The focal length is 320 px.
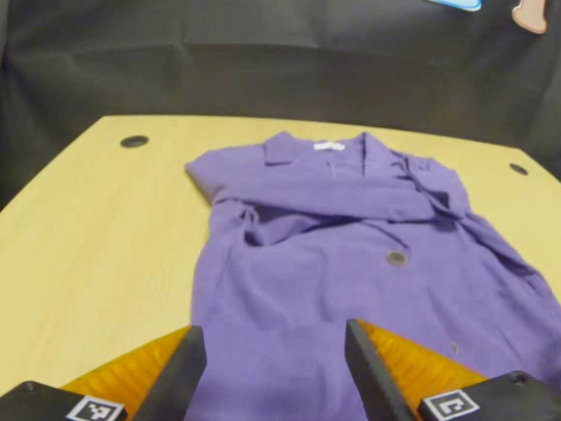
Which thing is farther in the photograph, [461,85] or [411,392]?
[461,85]

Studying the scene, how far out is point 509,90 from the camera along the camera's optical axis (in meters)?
0.61

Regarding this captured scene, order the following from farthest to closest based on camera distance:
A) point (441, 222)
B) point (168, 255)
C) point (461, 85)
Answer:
point (461, 85) > point (441, 222) > point (168, 255)

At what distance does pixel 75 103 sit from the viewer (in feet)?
2.36

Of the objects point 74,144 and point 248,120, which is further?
point 248,120

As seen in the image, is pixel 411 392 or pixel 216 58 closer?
pixel 411 392

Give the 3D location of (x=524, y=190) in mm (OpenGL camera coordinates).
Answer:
(523, 40, -518)

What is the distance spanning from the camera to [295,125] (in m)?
0.69

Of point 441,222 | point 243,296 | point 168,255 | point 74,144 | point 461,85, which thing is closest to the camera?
point 243,296

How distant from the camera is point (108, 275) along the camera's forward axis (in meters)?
0.28

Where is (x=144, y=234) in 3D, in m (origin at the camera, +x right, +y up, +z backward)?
(-0.159, -0.034, -0.341)

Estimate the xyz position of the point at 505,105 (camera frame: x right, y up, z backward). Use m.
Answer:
(0.623, 0.317, -0.645)

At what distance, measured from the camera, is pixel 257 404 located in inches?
7.28

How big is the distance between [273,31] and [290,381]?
71.5cm

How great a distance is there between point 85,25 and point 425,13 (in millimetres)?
861

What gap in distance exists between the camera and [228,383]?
19.9 centimetres

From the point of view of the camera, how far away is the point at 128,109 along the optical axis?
0.73 meters

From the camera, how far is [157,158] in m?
0.51

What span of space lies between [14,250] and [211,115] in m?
0.59

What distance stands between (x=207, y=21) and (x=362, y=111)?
0.45m

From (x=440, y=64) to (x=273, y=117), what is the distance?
44.8 centimetres

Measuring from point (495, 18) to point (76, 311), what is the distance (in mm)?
1015

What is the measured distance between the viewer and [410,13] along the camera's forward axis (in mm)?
533
